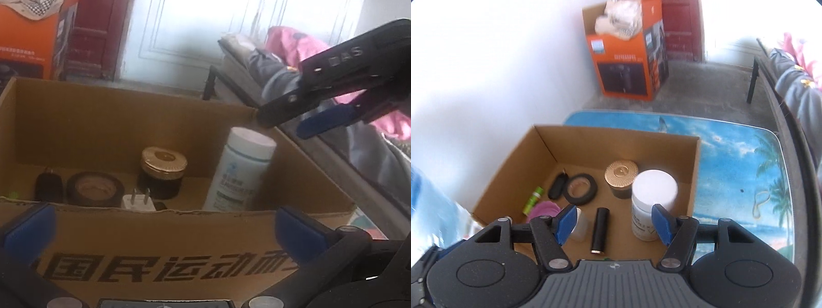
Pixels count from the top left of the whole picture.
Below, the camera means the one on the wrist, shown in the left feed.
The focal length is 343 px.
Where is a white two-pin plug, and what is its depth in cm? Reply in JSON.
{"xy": [137, 200], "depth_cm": 30.8}
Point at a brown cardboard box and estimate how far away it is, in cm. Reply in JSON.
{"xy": [156, 237], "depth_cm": 20.9}
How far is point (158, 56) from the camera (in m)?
2.10
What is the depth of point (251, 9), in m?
2.04
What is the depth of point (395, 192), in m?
0.49
